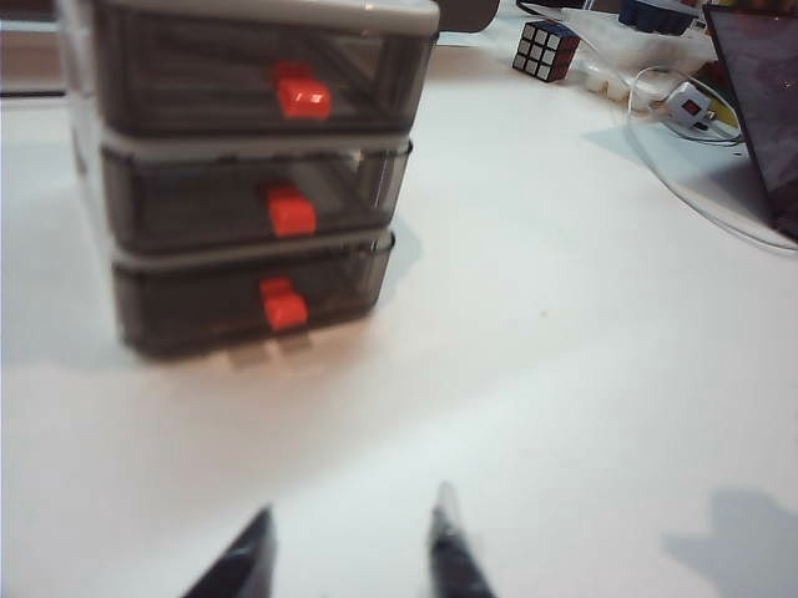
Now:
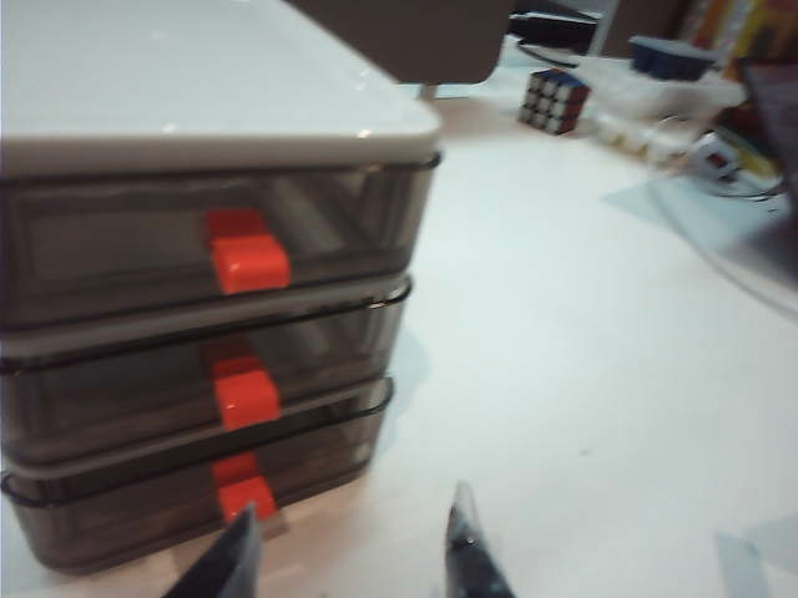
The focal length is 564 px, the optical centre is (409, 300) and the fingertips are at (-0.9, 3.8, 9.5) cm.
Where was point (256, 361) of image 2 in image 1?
[298, 192]
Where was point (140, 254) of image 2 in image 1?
[224, 87]
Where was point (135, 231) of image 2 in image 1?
[221, 68]
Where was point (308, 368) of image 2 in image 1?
[331, 214]
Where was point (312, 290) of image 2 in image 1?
[340, 136]
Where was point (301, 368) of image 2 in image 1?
[326, 212]
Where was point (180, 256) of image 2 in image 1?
[249, 94]
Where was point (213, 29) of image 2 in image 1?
out of view
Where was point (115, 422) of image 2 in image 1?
[194, 228]
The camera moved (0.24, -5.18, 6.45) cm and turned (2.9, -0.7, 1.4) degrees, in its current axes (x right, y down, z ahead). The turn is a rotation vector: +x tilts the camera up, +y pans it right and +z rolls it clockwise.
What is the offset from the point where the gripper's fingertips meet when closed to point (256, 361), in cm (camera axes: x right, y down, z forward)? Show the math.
Same point in image 1: (298, 192)
Lens distortion: small
Without the rotation = (298, 192) rotated by (-2.9, 0.7, -1.4) degrees = (304, 224)
Disparity in y = 224 − 361 = -137 px
Pixels from centre = 224 − 300 = -76 px
Depth = (focal length × move down − pixels from centre × move ahead) / disparity = (564 × (-5.18) − (-76) × 6.45) / (-137) = (-2921.52 − (-490.2)) / (-137) = -2431.32 / (-137) = 17.7 cm
Right of the camera = (x − centre x) × depth / focal length = (256 − 409) × 17.7 / 564 = -4.8 cm
Down from the camera = (y − centre y) × depth / focal length = (361 − 300) × 17.7 / 564 = 1.9 cm
From the fingertips = (right, down, depth) − fingertips = (-4.8, 1.9, 17.7) − (-0.9, 3.8, 9.5) = (-3.9, -1.9, 8.2) cm
Between the fingers? no
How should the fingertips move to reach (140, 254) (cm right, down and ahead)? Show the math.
Same point in image 1: (224, 87)
Lens distortion: small
Without the rotation = (224, 87) rotated by (-2.9, 0.7, -1.4) degrees = (230, 124)
Disparity in y = 124 − 254 = -130 px
Pixels from centre = 124 − 300 = -176 px
Depth = (focal length × move down − pixels from centre × move ahead) / disparity = (564 × (-5.18) − (-176) × 6.45) / (-130) = (-2921.52 − (-1135.2)) / (-130) = -1786.32 / (-130) = 13.7 cm
Right of the camera = (x − centre x) × depth / focal length = (140 − 409) × 13.7 / 564 = -6.5 cm
Down from the camera = (y − centre y) × depth / focal length = (254 − 300) × 13.7 / 564 = -1.1 cm
From the fingertips = (right, down, depth) − fingertips = (-6.5, -1.1, 13.7) − (-0.9, 3.8, 9.5) = (-5.6, -4.9, 4.2) cm
Between the fingers? no
